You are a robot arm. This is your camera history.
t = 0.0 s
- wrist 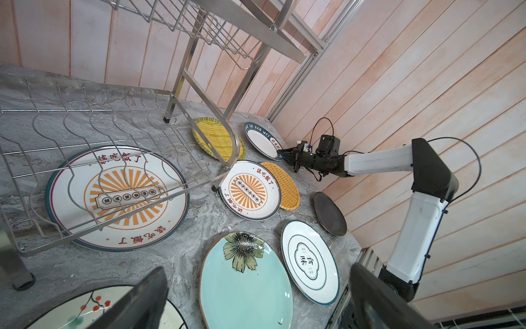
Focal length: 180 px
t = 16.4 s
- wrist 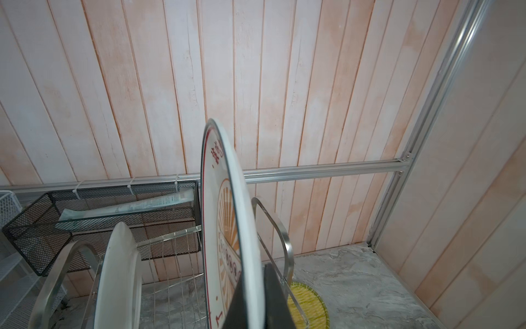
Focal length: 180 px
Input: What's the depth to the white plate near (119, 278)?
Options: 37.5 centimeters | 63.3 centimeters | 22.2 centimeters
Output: 22.2 centimeters
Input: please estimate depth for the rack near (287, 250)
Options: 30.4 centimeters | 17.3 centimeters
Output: 30.4 centimeters
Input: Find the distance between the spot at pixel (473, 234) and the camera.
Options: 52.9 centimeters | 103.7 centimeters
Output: 52.9 centimeters
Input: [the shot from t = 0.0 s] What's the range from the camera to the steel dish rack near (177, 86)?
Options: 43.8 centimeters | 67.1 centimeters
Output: 43.8 centimeters
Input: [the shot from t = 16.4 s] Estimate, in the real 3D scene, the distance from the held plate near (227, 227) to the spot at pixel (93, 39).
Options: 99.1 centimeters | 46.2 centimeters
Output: 46.2 centimeters
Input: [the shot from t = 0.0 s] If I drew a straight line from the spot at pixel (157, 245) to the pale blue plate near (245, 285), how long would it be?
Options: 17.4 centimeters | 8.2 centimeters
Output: 17.4 centimeters
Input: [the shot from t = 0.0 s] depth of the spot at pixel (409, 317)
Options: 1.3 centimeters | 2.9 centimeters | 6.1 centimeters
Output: 6.1 centimeters
